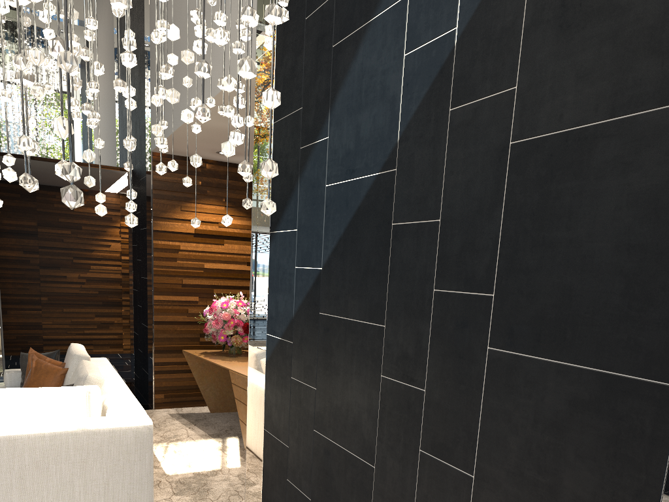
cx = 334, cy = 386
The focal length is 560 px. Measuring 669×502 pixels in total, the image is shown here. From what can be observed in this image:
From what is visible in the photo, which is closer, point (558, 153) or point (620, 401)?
point (620, 401)

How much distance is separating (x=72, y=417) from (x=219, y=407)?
296cm

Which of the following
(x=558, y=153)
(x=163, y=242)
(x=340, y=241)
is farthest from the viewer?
(x=163, y=242)

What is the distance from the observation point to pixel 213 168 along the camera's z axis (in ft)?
20.5

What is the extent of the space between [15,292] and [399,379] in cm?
924

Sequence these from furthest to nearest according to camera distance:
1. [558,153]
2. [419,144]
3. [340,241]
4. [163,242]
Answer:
1. [163,242]
2. [340,241]
3. [419,144]
4. [558,153]

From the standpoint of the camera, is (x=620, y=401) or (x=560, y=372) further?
(x=560, y=372)

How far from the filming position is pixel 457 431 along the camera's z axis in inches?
69.7

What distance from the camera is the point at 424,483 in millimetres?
1937

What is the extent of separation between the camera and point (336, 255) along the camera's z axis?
2.42 metres

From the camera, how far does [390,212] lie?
205 cm

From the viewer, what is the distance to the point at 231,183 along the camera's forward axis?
20.9 ft

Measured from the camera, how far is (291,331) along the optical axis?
2888 millimetres

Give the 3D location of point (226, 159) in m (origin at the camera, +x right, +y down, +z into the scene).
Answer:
(-1.18, -2.47, 6.14)

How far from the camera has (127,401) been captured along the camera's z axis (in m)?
4.01

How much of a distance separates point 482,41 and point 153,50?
16.9ft

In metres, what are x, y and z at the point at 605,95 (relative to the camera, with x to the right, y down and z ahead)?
(0.61, -0.65, 1.27)

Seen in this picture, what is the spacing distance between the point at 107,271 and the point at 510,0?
9.55 m

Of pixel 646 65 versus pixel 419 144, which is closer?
pixel 646 65

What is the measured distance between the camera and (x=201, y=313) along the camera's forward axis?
21.3 ft

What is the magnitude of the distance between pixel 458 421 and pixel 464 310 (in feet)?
1.14

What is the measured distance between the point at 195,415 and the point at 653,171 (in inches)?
223

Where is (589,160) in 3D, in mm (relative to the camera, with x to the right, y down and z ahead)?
(594, -526, 1312)
